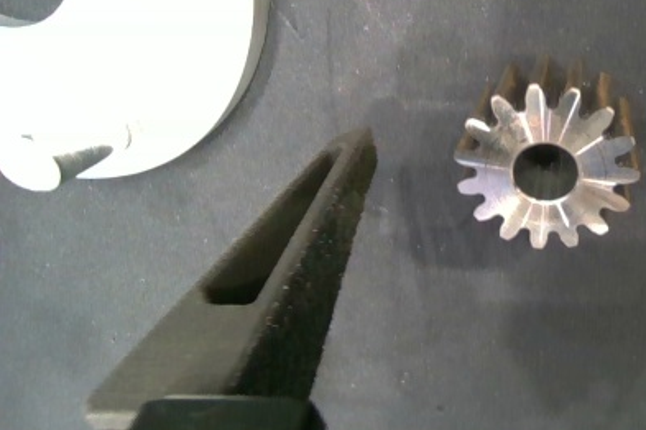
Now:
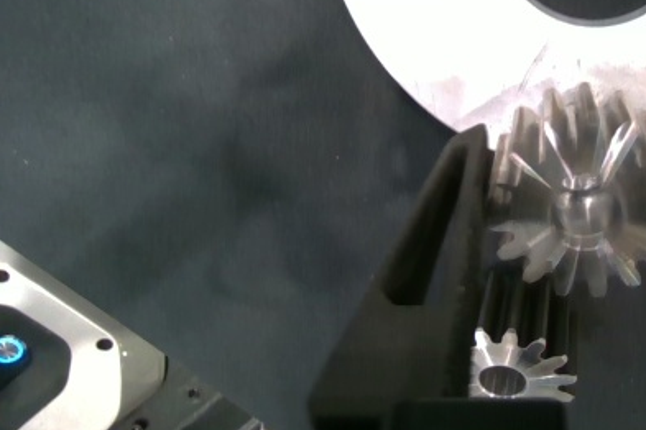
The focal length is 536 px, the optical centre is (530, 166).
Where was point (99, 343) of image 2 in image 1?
out of view
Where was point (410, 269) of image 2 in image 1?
on the gripper
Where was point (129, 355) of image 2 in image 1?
out of view
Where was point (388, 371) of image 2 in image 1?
on the gripper
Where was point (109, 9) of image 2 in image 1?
out of view
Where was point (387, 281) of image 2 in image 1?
on the gripper
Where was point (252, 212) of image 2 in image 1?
out of view
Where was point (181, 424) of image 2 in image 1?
out of view
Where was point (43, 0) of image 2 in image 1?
out of view
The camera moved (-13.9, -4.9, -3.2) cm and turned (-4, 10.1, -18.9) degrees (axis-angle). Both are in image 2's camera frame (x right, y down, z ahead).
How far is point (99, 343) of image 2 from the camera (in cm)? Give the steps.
Match in image 1: out of view, so can't triangulate
Depth ≈ 30.1 cm
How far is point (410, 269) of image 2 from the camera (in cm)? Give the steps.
Match in image 1: it moves with the camera, so can't triangulate
Depth ≈ 8.5 cm
